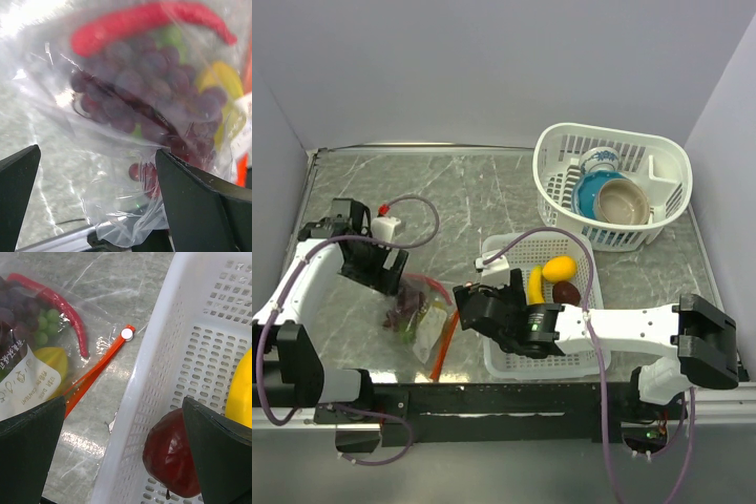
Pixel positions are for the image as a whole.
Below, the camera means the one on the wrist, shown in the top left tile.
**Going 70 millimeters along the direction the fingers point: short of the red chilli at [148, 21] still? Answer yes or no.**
yes

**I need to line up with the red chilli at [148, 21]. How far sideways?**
43 millimeters to the right

